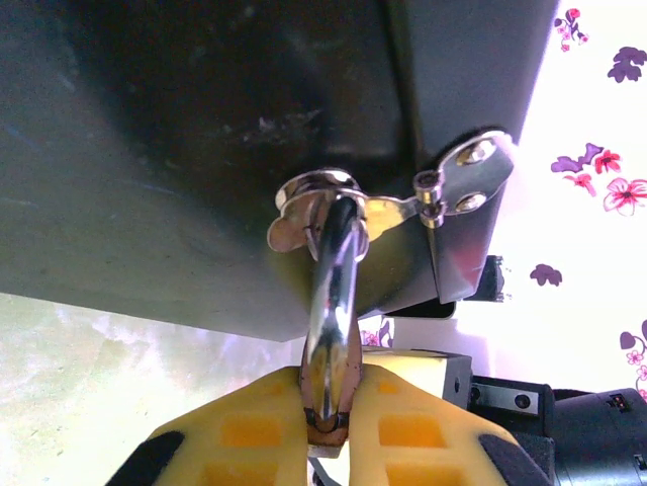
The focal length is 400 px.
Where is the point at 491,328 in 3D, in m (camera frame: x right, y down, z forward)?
(0.253, 0.129, 0.595)

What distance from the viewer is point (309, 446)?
79mm

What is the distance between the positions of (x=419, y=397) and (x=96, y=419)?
4.84 inches

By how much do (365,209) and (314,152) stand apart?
0.053 ft

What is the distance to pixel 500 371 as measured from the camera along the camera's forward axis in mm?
584

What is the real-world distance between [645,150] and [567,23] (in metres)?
0.23

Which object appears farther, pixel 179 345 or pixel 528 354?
pixel 528 354

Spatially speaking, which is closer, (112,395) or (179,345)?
(112,395)

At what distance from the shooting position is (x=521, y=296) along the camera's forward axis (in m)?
0.59

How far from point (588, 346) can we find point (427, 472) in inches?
24.63

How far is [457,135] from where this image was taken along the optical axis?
2.20 inches

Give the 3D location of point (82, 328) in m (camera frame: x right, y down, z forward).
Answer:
(-0.083, 0.030, 0.136)

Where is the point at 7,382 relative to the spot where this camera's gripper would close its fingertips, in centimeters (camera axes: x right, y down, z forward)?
(-9.1, 1.0, 1.7)

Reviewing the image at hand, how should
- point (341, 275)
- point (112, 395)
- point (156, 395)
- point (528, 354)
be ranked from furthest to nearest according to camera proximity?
point (528, 354) → point (156, 395) → point (112, 395) → point (341, 275)

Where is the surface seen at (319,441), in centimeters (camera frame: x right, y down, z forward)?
(-0.1, 3.9, 7.8)

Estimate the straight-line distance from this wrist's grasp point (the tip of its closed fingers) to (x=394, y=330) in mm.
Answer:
562

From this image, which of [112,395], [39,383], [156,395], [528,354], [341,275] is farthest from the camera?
[528,354]

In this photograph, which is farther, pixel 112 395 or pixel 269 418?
pixel 112 395

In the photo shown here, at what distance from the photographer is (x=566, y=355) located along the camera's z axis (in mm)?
563

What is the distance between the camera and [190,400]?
0.627 feet

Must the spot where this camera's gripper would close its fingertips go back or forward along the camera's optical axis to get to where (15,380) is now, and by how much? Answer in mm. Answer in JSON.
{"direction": "forward", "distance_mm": 19}

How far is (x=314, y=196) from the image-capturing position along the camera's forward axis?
6.3cm

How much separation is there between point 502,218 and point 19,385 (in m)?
0.62

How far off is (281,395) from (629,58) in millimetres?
754

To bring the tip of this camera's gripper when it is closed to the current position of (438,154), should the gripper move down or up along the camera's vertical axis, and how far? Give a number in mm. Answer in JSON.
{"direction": "up", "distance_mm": 43}

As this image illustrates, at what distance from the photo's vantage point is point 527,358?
57.6cm

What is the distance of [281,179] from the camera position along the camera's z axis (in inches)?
2.50
